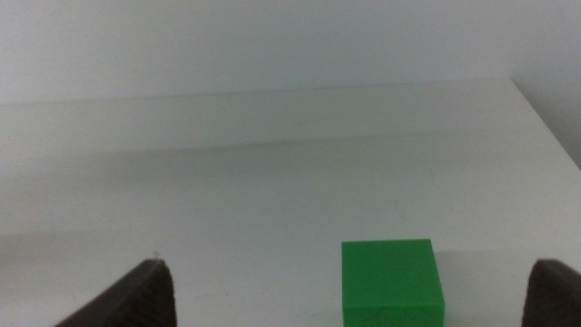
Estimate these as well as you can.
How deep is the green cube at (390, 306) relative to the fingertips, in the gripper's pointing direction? 14.1 centimetres
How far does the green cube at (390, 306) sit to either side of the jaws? 2.9 centimetres right
